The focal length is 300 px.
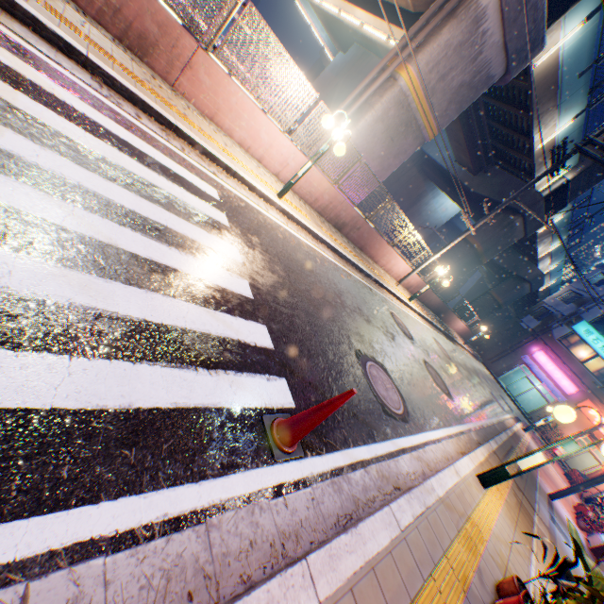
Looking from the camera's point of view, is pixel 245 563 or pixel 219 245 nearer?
pixel 245 563

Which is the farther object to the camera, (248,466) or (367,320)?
(367,320)

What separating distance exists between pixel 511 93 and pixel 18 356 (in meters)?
20.2

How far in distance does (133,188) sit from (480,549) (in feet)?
20.0

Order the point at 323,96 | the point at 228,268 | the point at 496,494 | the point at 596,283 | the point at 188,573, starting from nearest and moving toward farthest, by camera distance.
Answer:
the point at 188,573
the point at 228,268
the point at 496,494
the point at 323,96
the point at 596,283

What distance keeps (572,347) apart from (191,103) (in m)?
38.7

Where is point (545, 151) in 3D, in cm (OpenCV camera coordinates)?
(1313, -810, 1625)

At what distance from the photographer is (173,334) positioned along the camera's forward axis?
2.53m

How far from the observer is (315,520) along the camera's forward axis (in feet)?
7.89

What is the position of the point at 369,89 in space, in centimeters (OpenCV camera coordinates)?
(226, -712, 1010)

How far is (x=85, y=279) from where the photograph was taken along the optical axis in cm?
222

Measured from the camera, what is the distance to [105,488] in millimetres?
1545

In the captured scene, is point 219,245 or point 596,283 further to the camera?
point 596,283

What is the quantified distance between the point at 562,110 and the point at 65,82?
19613 mm

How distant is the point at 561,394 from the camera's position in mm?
29328

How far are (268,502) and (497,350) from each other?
38.2 meters

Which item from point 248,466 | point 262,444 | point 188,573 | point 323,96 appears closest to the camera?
point 188,573

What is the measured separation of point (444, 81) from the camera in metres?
10.3

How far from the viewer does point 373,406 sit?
463 cm

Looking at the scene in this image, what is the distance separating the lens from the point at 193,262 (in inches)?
135

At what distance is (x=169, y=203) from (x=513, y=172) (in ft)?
74.0

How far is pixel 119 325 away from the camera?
2.20m

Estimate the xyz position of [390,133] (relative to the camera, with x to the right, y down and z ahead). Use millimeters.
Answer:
(3255, -6214, 11141)
